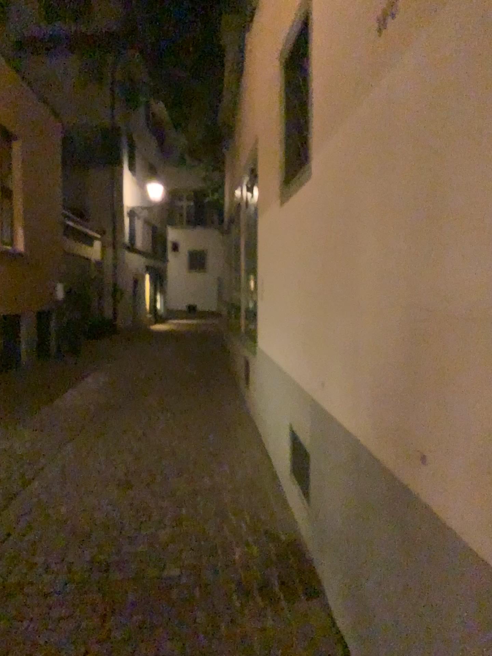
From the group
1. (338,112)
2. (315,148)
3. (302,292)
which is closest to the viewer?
(338,112)

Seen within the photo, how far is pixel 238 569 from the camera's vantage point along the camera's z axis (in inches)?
115

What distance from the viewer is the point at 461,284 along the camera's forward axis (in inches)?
50.8

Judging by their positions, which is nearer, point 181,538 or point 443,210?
point 443,210

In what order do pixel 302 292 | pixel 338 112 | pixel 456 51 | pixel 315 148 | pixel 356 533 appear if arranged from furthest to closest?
pixel 302 292
pixel 315 148
pixel 338 112
pixel 356 533
pixel 456 51

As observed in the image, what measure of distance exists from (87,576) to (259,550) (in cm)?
93

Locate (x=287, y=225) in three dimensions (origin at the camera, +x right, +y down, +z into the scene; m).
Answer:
(0.30, -0.69, 4.00)

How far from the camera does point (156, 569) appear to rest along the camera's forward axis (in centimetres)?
294

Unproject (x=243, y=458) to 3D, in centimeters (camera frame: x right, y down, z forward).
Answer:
(-1, 120, 481)

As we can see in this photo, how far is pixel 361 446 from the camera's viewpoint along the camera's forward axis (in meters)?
2.10

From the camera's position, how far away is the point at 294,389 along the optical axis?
3496 mm

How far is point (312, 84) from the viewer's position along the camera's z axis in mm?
2848

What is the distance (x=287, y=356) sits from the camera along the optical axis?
12.5 ft

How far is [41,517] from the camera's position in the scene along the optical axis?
362 centimetres

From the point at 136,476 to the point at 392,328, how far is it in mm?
3170

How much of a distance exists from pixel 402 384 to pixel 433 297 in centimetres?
35

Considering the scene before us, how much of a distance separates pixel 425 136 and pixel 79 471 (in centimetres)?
396

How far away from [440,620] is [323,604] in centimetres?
133

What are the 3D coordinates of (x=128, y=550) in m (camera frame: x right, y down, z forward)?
(-0.66, 1.31, 3.14)

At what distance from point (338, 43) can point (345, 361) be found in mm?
1379

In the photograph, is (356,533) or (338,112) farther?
(338,112)

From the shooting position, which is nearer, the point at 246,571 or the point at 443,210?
the point at 443,210

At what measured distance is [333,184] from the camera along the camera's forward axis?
2.54 m
